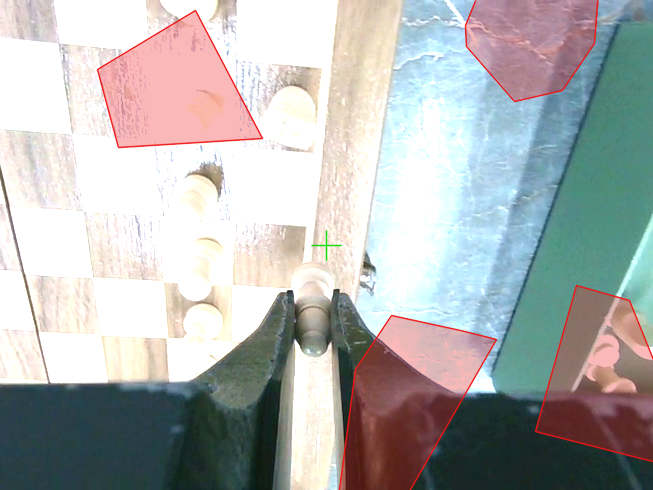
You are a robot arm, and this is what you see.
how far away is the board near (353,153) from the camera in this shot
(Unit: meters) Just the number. 0.170
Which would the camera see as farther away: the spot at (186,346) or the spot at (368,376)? spot at (186,346)
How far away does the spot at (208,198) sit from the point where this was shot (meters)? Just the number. 0.164
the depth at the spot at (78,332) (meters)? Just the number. 0.199
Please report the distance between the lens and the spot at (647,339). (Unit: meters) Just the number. 0.205
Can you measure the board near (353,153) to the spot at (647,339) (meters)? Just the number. 0.164
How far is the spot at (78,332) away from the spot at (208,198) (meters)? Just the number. 0.097
